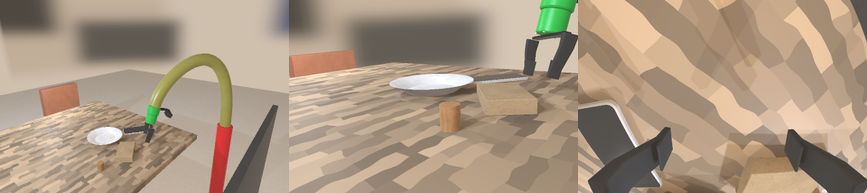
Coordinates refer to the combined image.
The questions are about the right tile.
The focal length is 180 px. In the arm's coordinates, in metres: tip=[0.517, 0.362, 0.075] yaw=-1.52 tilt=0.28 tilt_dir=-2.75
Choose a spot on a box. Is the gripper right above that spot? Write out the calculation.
Box: pixel (774, 178)
Going straight down, the gripper lands at: (726, 121)
Offset right in the picture ~ 0.061 m
Offset up in the picture ~ -0.079 m
Picture right, in the arm's axes = (cos(yaw), sin(yaw)) = (cos(-1.52), sin(-1.52)) = (0.051, -0.999)
Picture up, in the arm's axes = (-sin(yaw), cos(yaw)) = (0.999, 0.051)
Move = offset right * picture right + offset up * picture up = 0.061 * (0.051, -0.999) + (-0.079) * (0.999, 0.051) = (-0.076, -0.065) m
New position = tip + move = (0.517, 0.362) + (-0.076, -0.065) = (0.441, 0.297) m
Distance to move = sqrt((-0.076)**2 + (-0.065)**2) = 0.100 m
Lined up (within 0.02 m)? 0.100 >= 0.02, so no
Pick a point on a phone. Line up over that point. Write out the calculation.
Phone: pixel (609, 134)
Going straight down, the gripper lands at: (726, 121)
Offset right in the picture ~ -0.130 m
Offset up in the picture ~ -0.012 m
Picture right, in the arm's axes = (cos(yaw), sin(yaw)) = (cos(-1.52), sin(-1.52)) = (0.051, -0.999)
Picture up, in the arm's axes = (-sin(yaw), cos(yaw)) = (0.999, 0.051)
Move = offset right * picture right + offset up * picture up = -0.130 * (0.051, -0.999) + (-0.012) * (0.999, 0.051) = (-0.019, 0.129) m
New position = tip + move = (0.517, 0.362) + (-0.019, 0.129) = (0.498, 0.491) m
Distance to move = sqrt((-0.019)**2 + 0.129**2) = 0.130 m
Lined up before moving (within 0.02 m)? 0.130 >= 0.02, so no
